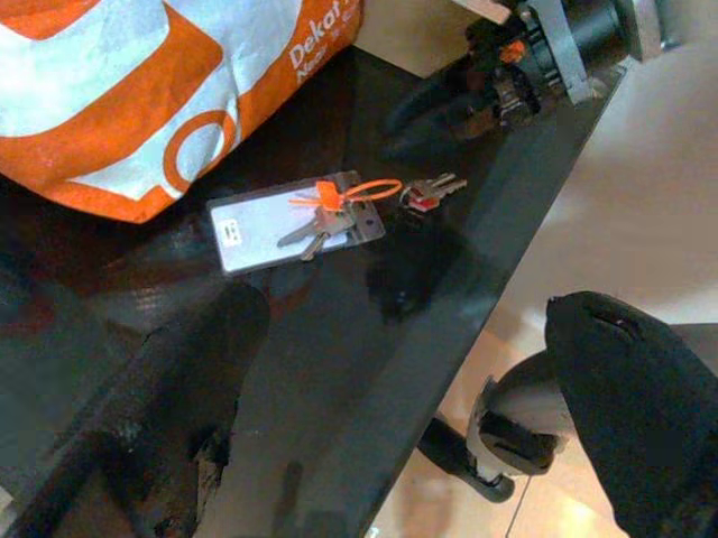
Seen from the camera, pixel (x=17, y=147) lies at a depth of two hundred twenty-nine millimetres.
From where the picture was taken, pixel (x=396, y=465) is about two hundred fifty-three millimetres away.
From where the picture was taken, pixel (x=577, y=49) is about two hundred eighteen millimetres away.
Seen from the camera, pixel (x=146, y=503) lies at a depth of fifty-nine millimetres.
